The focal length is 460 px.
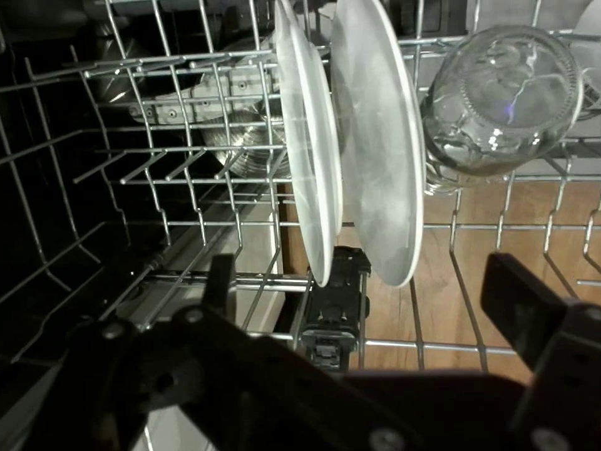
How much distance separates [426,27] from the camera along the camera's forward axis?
0.365 metres

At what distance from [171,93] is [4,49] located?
15.0cm

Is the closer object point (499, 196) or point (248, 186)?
point (499, 196)

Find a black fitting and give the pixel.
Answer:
(335, 319)

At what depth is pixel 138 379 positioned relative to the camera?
0.108 metres

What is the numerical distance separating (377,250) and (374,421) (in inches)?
10.89

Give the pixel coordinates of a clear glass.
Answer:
[504,106]

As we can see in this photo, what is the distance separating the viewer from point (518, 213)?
432mm

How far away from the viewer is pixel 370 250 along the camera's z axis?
362 millimetres

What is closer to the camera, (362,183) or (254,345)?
(254,345)

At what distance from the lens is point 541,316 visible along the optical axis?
0.130 meters

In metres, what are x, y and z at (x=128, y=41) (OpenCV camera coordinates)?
(-0.153, -0.164, 0.401)

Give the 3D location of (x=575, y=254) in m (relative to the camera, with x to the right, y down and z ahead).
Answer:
(0.250, 0.027, 0.432)

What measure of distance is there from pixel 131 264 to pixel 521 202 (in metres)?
0.377

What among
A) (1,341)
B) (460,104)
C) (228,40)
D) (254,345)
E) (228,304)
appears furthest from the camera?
(228,40)

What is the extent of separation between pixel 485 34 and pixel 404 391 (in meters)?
0.227

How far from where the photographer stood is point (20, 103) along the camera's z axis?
0.382 metres

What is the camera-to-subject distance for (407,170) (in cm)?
25.6

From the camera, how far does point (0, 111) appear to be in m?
0.362
